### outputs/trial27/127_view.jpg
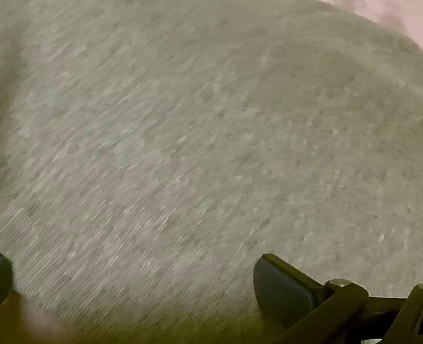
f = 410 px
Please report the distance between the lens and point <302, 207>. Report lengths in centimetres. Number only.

18.8

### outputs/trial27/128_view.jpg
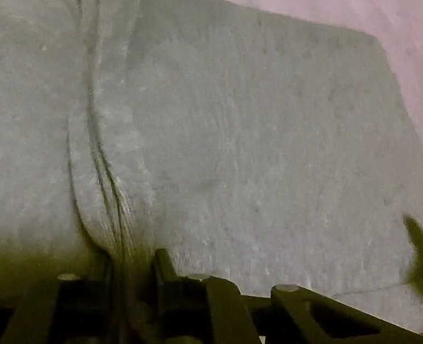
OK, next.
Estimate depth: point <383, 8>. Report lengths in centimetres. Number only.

47.7

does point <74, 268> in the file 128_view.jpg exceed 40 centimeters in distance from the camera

No

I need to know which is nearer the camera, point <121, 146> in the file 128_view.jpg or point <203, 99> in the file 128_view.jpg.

point <121, 146> in the file 128_view.jpg

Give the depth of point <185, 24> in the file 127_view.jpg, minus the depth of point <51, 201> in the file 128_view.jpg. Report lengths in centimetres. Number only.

5.0

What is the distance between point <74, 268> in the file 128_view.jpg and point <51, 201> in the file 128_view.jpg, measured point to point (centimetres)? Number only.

3.2

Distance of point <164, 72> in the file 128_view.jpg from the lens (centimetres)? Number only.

21.3

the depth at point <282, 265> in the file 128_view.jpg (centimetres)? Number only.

19.2

